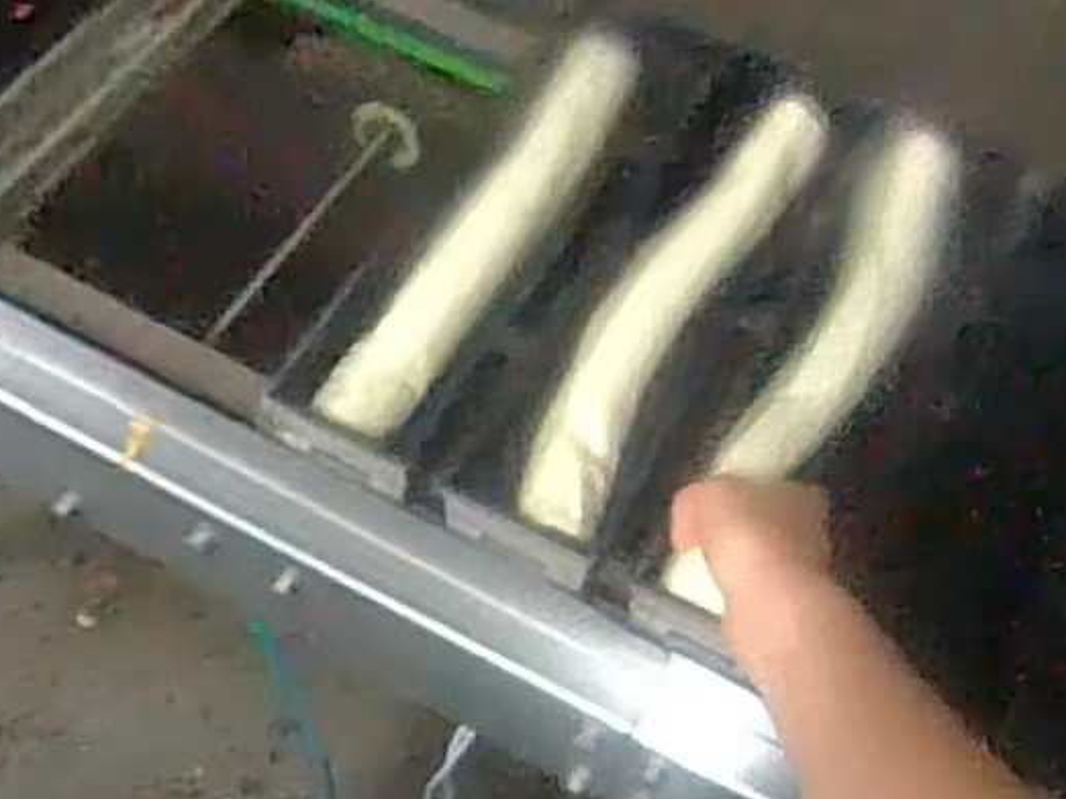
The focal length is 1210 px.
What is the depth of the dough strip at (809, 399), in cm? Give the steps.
Edge pixels: (947, 136), (699, 607)
Actual size: about 29.5 cm
Size in the image = sqrt((947 - 699)^2 + (607 - 136)^2) = 532 px
Depth = focal length * actual size / size in the image = 1210 * 29.5 / 532 = 67.1 cm
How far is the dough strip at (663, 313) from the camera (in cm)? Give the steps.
Edge pixels: (794, 96), (530, 522)
Actual size: about 29.0 cm
Size in the image = sqrt((794 - 530)^2 + (522 - 96)^2) = 501 px
Depth = focal length * actual size / size in the image = 1210 * 29.0 / 501 = 70.0 cm
